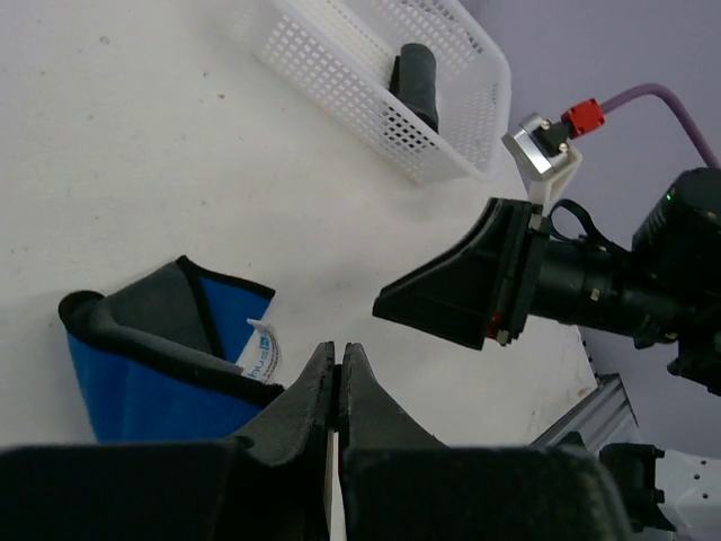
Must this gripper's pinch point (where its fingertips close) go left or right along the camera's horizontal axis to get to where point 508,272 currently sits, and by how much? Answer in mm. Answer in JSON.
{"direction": "right", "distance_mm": 98}

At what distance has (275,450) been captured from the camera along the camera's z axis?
0.216ft

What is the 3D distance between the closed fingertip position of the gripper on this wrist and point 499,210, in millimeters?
173

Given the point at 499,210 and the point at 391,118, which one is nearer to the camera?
the point at 499,210

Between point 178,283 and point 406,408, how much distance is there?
271 millimetres

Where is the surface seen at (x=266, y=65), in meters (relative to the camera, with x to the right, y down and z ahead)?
(-0.115, -0.237, 0.497)

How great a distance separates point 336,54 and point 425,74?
20.9cm

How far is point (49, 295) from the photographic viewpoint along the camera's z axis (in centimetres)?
31.4

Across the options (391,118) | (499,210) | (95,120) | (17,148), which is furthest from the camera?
(391,118)

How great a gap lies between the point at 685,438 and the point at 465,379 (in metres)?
0.472

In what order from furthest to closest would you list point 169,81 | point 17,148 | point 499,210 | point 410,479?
point 169,81, point 17,148, point 499,210, point 410,479

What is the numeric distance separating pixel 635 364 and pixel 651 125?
1.316ft

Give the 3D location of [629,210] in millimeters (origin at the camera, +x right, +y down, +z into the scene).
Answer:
(434, -106, 723)

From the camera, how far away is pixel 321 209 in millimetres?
488

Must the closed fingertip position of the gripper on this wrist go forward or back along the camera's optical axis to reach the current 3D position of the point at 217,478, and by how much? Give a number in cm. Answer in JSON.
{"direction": "back", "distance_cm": 11.6}

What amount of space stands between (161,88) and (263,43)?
11.8cm

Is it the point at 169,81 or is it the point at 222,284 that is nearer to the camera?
the point at 222,284

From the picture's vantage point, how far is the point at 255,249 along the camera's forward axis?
0.425 m

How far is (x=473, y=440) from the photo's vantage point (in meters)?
0.532

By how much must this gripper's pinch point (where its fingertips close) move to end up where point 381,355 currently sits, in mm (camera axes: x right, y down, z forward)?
(23, 65, 334)

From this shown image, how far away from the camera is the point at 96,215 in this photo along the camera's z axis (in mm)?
347

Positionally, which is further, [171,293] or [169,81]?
[169,81]

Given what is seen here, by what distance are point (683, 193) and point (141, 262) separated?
1.247 feet

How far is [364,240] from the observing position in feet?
1.684

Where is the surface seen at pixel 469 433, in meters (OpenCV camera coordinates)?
(0.123, 0.194, 0.532)

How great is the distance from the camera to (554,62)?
0.764 meters

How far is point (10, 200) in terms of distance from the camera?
31.6 centimetres
